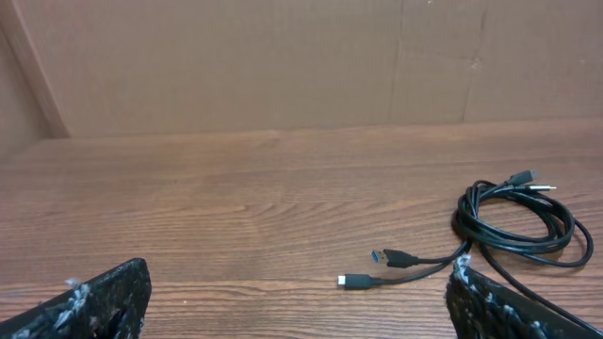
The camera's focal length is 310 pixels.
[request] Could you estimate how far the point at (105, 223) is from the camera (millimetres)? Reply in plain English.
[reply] The point at (105, 223) lies at roughly 390 millimetres from the camera.
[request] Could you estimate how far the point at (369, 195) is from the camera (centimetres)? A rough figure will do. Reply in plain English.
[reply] The point at (369, 195) has a depth from the camera of 41 centimetres.
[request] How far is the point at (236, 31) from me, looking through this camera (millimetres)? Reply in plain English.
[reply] The distance between the lens and the point at (236, 31) is 541 millimetres.
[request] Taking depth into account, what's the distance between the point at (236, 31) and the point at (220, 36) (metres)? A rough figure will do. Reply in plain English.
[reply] The distance separating the point at (236, 31) and the point at (220, 36) is roughly 0.03 metres.
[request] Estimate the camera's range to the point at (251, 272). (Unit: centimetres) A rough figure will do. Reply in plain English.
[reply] The z-distance from the camera to the point at (251, 272) is 31 centimetres.
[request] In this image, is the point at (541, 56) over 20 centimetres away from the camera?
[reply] yes
